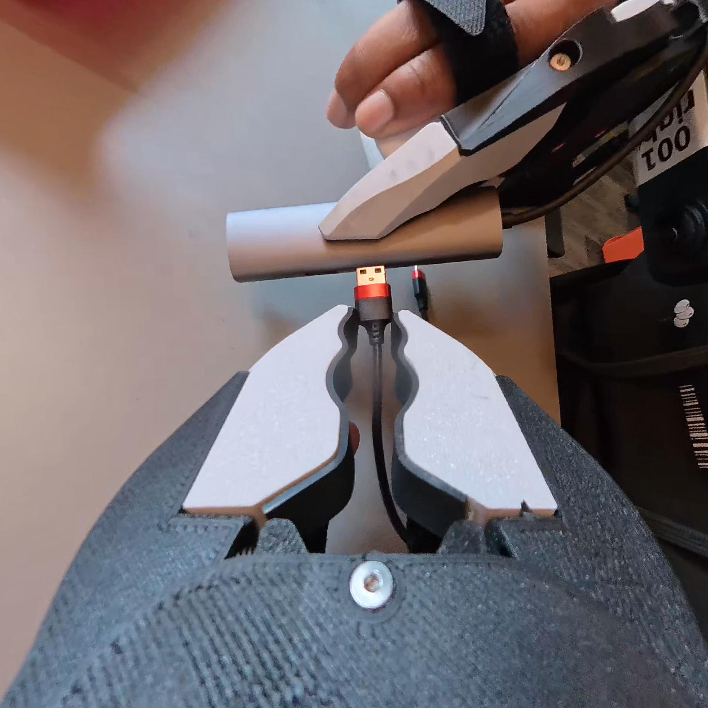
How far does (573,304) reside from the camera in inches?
11.79

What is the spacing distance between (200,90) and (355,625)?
245 mm

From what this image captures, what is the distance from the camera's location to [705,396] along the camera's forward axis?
0.677 ft

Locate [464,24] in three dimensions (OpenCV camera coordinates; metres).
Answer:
(0.033, -0.096, 0.099)

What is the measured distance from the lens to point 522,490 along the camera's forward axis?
66mm

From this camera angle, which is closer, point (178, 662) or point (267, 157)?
point (178, 662)

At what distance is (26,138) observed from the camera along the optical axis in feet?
0.508

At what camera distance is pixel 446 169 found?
0.115 metres

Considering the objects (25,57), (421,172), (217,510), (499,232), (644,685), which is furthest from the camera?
(25,57)

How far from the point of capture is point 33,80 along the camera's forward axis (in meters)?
0.161

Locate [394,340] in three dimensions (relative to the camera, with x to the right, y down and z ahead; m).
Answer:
(0.014, -0.005, 0.118)

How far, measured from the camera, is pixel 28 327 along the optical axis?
0.461ft

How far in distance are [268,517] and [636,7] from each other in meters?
0.177

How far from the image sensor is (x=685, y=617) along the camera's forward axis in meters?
0.049

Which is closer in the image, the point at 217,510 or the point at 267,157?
the point at 217,510

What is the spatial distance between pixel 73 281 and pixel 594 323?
32.2 cm

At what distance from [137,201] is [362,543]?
18.8cm

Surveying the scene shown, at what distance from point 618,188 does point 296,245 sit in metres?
2.646

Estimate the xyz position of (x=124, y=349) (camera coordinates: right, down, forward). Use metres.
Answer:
(-0.091, -0.002, 0.151)

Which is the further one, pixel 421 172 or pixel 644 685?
pixel 421 172

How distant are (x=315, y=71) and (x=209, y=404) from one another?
0.816 ft

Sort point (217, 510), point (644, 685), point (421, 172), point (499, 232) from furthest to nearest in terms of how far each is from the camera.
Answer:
point (499, 232)
point (421, 172)
point (217, 510)
point (644, 685)

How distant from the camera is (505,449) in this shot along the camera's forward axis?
7.4 cm
